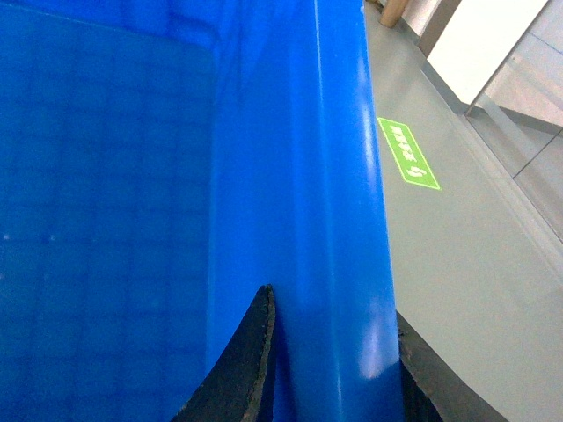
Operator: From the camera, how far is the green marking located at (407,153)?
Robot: 2.045 metres.
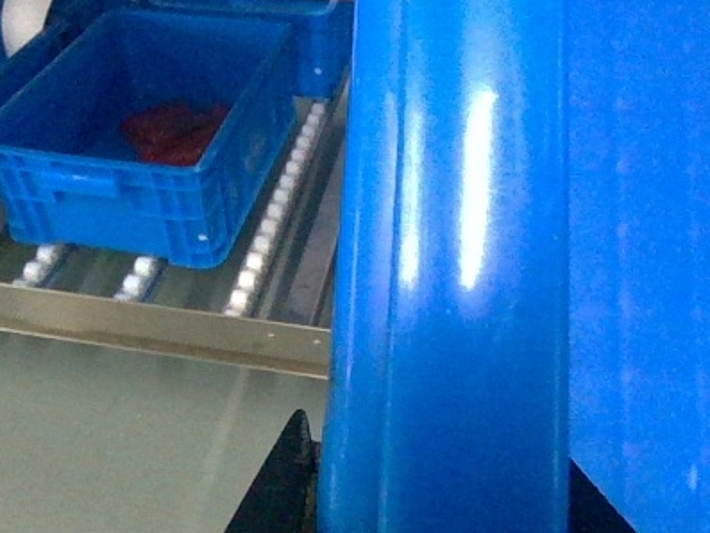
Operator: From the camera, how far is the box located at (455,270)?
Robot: 0.067 metres.
